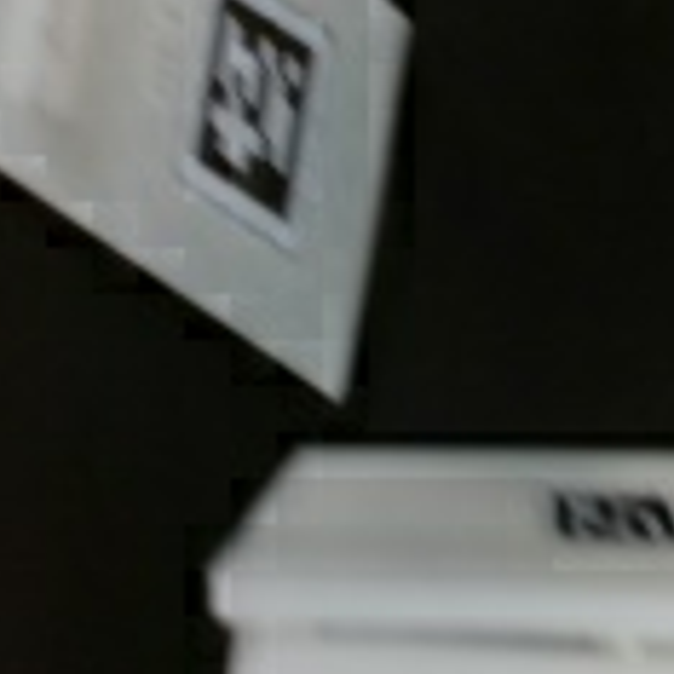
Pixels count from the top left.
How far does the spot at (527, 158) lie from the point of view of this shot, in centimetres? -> 18.2
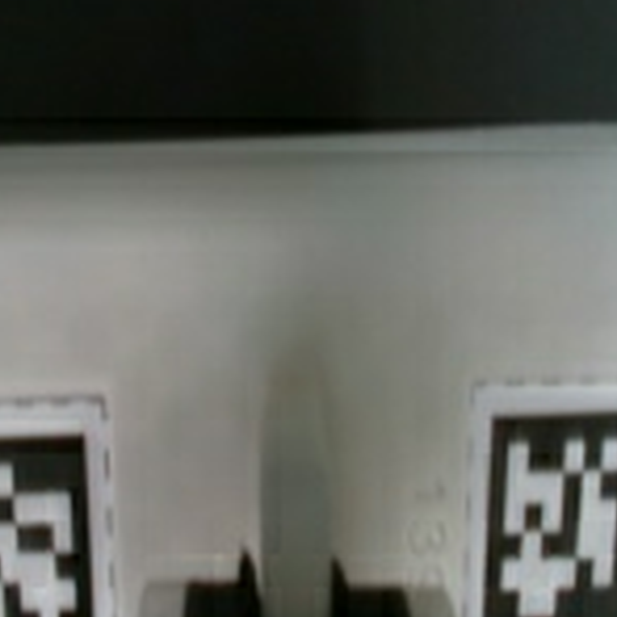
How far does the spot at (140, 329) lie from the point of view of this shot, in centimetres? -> 8.3
